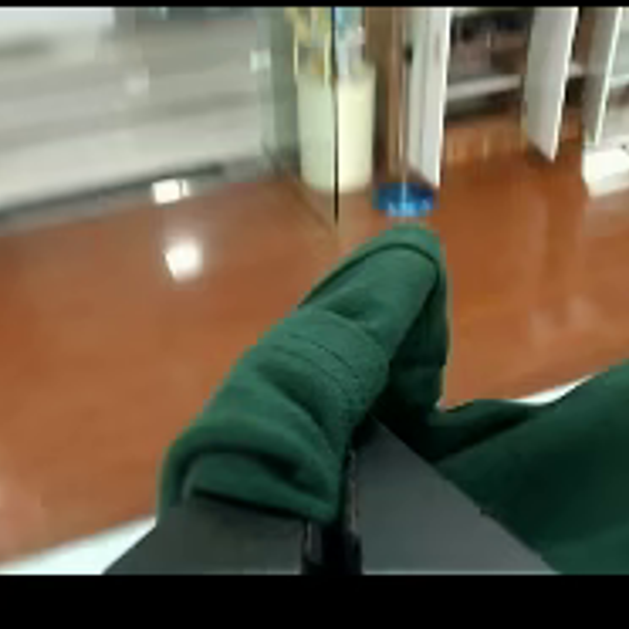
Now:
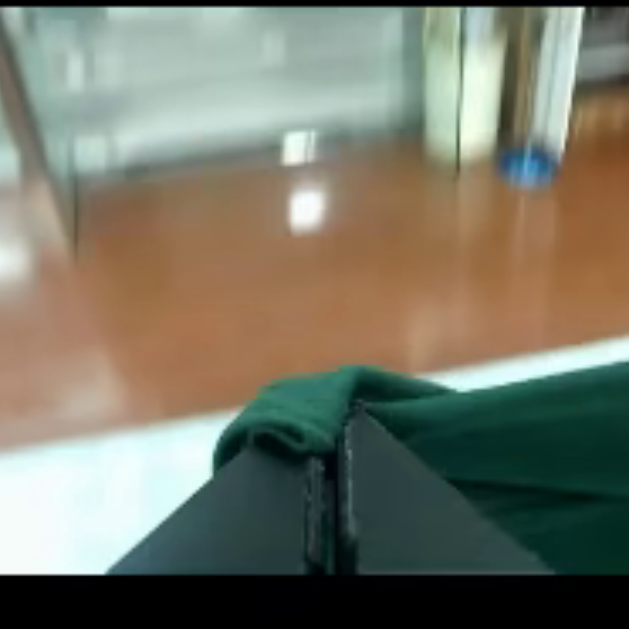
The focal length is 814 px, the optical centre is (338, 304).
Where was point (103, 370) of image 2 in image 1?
out of view
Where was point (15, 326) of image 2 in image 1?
out of view
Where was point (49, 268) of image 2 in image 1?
out of view
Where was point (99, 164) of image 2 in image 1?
out of view
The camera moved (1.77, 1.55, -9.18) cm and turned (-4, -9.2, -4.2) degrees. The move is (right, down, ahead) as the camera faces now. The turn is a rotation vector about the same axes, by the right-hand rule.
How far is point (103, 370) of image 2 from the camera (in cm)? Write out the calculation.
Match in image 1: out of view, so can't triangulate
Depth by eye ≈ 103.8 cm
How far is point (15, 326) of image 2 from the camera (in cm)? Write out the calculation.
Match in image 1: out of view, so can't triangulate
Depth by eye ≈ 112.3 cm
